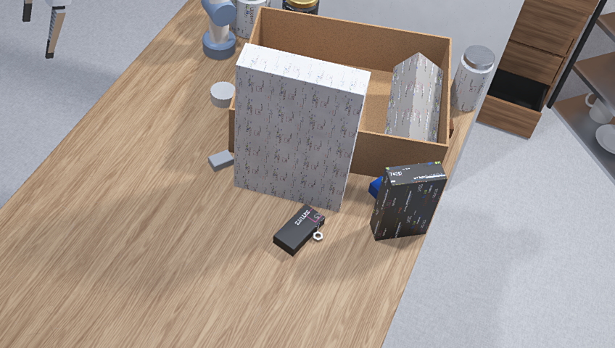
how far away is the jar @ (x=471, y=77) from the camera in this shot
Answer:
approx. 1.43 m
Which of point (x=358, y=17) and point (x=399, y=193) is at the greater distance from the camera?
Answer:
point (x=358, y=17)
Say the depth of the box @ (x=299, y=230).
Answer:
approx. 1.26 m
How far from the camera would you say the cap @ (x=222, y=94) is?
Answer:
approx. 1.44 m
